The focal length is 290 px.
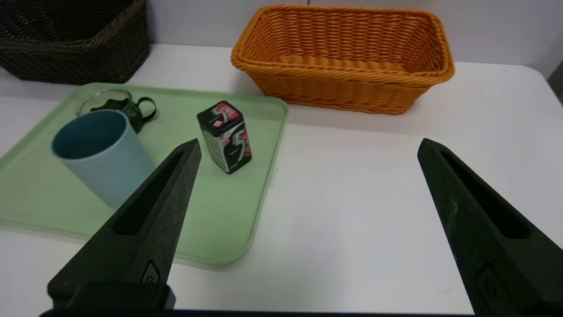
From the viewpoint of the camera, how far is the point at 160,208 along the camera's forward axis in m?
0.08

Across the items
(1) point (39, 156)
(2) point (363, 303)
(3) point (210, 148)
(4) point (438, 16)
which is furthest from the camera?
(4) point (438, 16)

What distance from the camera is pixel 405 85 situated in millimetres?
353

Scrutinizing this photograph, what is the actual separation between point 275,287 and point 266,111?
0.854 ft

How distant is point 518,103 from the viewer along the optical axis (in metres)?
0.43

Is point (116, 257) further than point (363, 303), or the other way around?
point (363, 303)

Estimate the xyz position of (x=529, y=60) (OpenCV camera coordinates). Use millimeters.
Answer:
(420, -171, 484)

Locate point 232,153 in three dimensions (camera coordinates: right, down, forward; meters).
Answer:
(-0.062, -0.008, 0.342)

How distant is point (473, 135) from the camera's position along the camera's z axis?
0.39 meters

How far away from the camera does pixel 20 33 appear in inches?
22.07

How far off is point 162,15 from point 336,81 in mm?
405

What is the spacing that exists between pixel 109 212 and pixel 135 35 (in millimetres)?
341

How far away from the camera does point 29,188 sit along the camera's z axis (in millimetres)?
372

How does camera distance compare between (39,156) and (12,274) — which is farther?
(39,156)

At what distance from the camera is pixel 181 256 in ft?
0.98

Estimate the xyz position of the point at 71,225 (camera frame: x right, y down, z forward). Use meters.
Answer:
(-0.251, 0.077, 0.333)

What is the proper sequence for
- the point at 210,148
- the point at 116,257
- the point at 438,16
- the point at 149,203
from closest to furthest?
the point at 116,257 → the point at 149,203 → the point at 210,148 → the point at 438,16

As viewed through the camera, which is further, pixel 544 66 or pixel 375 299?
pixel 544 66

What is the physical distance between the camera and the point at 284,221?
32.4 cm

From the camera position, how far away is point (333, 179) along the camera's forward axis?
35.7 cm

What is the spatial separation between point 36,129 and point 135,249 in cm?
50.7

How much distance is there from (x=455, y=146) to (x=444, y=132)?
1.08 inches

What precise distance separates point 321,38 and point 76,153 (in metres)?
0.41
